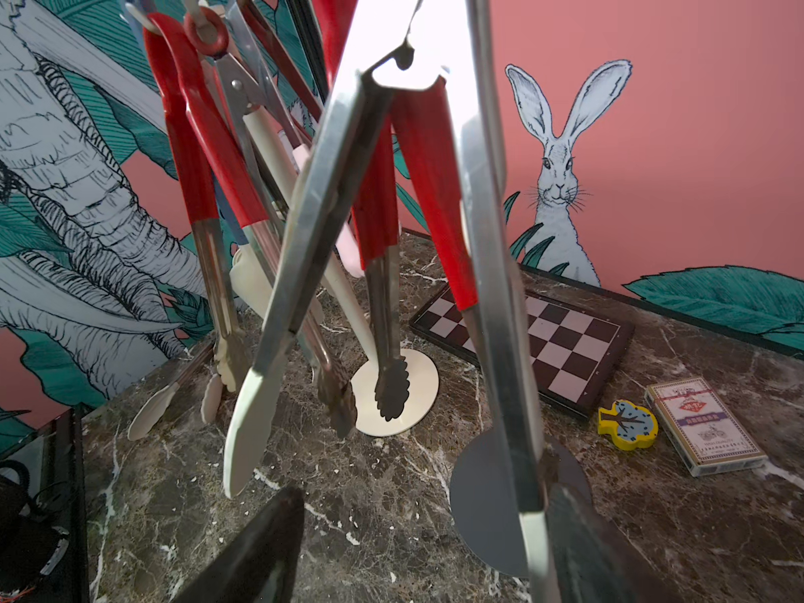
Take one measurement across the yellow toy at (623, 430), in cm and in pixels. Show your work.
Physical size ≈ 5.0 cm
Opposite edges: (617, 447), (635, 405)
Apparent size = √((635 - 617)² + (447 - 405)²) = 46 px
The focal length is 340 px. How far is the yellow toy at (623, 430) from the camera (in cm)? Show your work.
Distance from the camera = focal length · physical size / apparent size = 340 · 5.0 / 46 = 37.0 cm
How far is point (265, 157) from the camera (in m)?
0.267
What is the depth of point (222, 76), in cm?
21.5
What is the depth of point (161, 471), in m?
0.489
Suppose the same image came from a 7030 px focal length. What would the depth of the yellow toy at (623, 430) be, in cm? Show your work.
Distance from the camera = focal length · physical size / apparent size = 7030 · 5.0 / 46 = 764.1 cm
